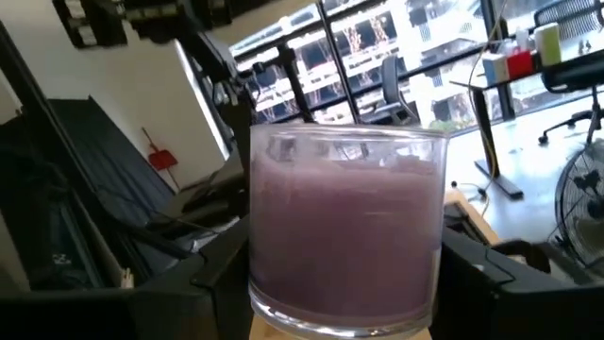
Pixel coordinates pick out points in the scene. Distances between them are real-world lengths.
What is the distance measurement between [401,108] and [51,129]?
2892mm

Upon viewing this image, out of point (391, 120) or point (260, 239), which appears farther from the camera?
point (391, 120)

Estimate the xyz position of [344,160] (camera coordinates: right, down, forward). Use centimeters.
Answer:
(0.8, -0.2, 6.3)

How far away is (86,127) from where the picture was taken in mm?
2726

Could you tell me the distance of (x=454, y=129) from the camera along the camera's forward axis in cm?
347.0

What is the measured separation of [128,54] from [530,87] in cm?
437.0

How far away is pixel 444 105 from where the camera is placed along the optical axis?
3.457 metres

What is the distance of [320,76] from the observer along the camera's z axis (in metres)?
3.570

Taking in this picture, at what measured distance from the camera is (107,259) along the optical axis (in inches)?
32.96

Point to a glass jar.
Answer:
[344, 217]

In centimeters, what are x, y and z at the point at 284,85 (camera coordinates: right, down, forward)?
(-27.7, -100.1, 360.3)

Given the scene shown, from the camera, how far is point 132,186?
9.544 ft

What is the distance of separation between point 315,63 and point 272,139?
3667 millimetres

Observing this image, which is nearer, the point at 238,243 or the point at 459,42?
the point at 238,243

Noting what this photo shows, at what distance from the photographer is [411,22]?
3269 mm

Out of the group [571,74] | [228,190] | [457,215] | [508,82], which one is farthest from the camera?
[571,74]

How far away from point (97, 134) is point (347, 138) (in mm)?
3392

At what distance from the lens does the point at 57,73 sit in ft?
8.990
